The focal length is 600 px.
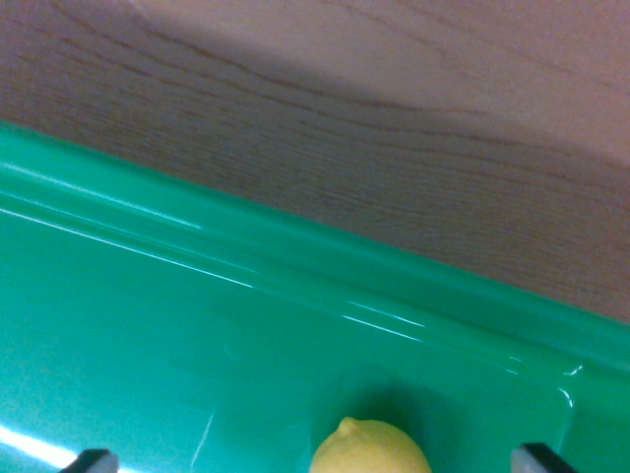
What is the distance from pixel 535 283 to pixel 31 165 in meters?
0.228

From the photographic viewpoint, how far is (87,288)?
0.278m

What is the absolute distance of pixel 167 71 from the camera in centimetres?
28.1

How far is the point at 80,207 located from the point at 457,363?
0.189 metres

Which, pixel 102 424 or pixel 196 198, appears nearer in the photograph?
pixel 196 198

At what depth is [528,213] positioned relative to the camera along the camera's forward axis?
28.9 centimetres

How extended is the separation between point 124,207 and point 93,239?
136 mm

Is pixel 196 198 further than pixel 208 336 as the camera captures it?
No

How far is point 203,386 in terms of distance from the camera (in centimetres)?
28.1

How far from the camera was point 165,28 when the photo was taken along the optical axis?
11.03 inches

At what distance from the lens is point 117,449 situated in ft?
0.918

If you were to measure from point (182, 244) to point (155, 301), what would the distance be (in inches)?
1.14

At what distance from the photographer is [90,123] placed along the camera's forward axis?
0.281m

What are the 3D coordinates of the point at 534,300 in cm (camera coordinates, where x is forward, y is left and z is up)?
(16.0, -5.7, -1.5)

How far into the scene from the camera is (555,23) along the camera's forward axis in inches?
11.23

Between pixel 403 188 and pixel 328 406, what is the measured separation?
0.109m

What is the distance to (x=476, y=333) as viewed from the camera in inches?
11.18

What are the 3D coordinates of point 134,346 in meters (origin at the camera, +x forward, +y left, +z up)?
(0.279, 0.085, -0.048)

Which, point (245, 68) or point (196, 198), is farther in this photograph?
point (245, 68)

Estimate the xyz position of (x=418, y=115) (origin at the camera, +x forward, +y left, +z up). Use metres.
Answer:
(0.285, -0.047, 0.060)

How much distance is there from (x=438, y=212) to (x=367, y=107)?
0.060 metres
